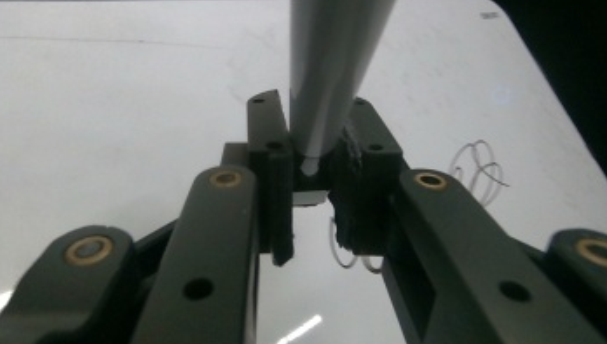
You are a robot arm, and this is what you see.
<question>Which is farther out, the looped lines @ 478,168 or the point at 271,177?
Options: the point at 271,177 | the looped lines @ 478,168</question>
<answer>the looped lines @ 478,168</answer>
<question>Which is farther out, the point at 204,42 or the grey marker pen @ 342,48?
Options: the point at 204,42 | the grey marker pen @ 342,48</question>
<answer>the point at 204,42</answer>
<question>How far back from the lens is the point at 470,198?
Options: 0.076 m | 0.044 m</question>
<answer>0.076 m</answer>
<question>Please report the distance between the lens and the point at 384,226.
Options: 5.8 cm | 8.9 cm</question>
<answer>8.9 cm</answer>
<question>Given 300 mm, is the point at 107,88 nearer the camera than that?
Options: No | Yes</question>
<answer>Yes</answer>
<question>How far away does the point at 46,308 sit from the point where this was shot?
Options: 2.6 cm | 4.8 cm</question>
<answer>4.8 cm</answer>
